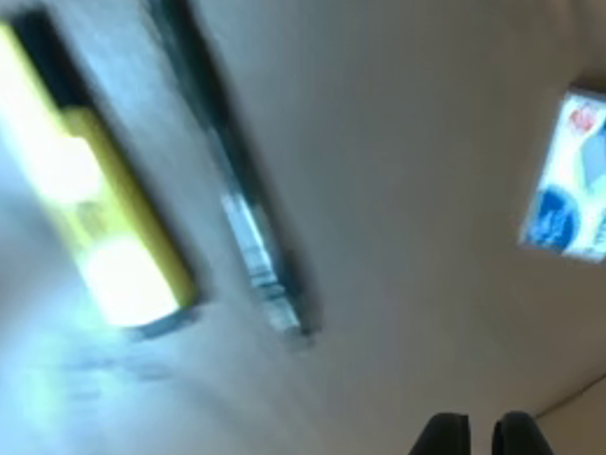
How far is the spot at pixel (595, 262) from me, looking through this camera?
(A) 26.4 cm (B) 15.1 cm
(A)
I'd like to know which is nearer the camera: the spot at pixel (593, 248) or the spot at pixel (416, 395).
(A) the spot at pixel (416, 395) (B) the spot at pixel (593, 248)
(B)
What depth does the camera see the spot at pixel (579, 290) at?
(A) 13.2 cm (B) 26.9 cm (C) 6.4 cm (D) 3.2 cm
(B)
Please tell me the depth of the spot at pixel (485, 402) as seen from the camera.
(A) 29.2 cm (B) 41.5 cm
(A)
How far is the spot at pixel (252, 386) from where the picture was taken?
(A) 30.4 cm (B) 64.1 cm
(A)
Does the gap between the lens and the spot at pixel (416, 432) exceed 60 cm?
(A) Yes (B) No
(B)
